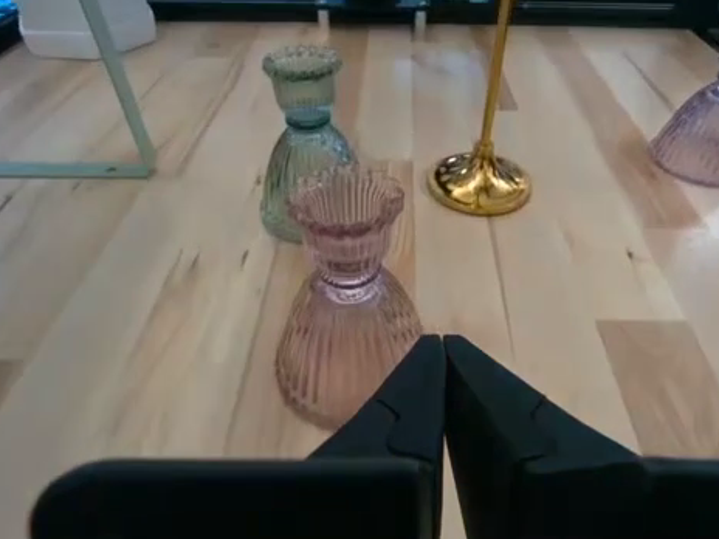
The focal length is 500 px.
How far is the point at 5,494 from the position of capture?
19.8cm

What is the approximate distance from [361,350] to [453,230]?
12.9 cm

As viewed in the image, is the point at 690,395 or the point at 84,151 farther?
the point at 84,151

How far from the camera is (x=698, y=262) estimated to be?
0.27 meters

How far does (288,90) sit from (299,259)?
9.0cm

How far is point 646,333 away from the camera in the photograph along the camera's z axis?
0.24 metres

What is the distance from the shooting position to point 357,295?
0.19 metres

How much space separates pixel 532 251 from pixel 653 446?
124 mm

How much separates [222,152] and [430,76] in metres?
0.21

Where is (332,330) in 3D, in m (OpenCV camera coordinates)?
(-0.010, 0.024, 0.199)

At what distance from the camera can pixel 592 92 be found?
0.44 m

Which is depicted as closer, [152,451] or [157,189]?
[152,451]

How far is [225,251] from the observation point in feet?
0.97

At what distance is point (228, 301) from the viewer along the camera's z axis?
267mm

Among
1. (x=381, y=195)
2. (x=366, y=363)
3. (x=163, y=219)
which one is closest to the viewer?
(x=381, y=195)

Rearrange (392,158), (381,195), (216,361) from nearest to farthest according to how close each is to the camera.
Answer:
(381,195), (216,361), (392,158)

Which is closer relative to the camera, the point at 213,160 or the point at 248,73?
the point at 213,160

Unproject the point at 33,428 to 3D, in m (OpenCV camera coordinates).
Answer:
(-0.135, 0.066, 0.218)

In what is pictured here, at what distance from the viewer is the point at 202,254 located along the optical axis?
0.29 metres

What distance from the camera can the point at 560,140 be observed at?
14.86 inches

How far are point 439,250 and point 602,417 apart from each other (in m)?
0.13

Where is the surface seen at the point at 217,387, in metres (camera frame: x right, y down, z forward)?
(-0.062, 0.053, 0.228)

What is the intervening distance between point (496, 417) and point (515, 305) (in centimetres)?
19.8
